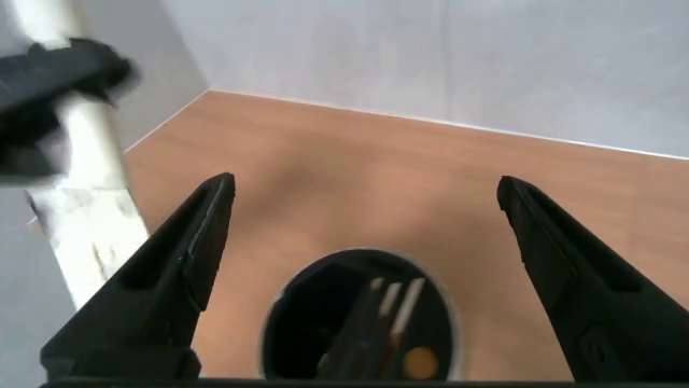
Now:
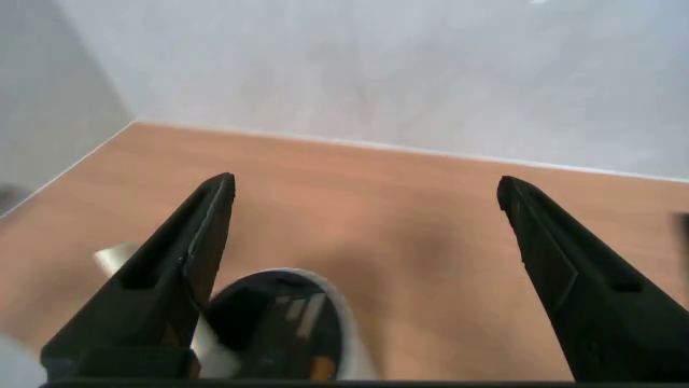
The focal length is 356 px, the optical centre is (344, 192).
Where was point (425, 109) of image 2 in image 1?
[520, 86]
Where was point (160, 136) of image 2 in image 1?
[233, 105]
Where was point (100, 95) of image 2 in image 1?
[180, 63]
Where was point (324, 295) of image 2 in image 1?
[425, 281]
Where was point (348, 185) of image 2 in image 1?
[423, 165]
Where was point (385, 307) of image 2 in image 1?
[464, 298]
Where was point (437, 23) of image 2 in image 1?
out of view
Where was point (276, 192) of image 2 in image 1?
[347, 167]
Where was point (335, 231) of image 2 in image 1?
[409, 212]
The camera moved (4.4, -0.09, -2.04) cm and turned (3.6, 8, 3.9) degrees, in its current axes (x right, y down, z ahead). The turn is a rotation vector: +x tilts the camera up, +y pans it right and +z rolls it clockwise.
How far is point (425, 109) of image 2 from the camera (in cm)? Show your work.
Same point in image 1: (520, 86)
Lens distortion: small
Without the rotation = (520, 86) rotated by (-3.6, -8, -3.9) degrees = (453, 106)
Disparity in x = 453 − 425 = 28 px
Pixels from centre = 453 − 344 = 109 px
Depth = (focal length × move right − pixels from centre × move ahead) / disparity = (356 × 4.4 − 109 × (-2.04)) / 28 = (1566.4 − (-222.36)) / 28 = 1788.76 / 28 = 63.9 cm
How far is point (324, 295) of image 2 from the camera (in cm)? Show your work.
Same point in image 1: (425, 281)
Lens distortion: small
Without the rotation = (425, 281) rotated by (-3.6, -8, -3.9) degrees = (382, 299)
Disparity in x = 382 − 324 = 58 px
Pixels from centre = 382 − 344 = 38 px
Depth = (focal length × move right − pixels from centre × move ahead) / disparity = (356 × 4.4 − 38 × (-2.04)) / 58 = (1566.4 − (-77.52)) / 58 = 1643.92 / 58 = 28.3 cm
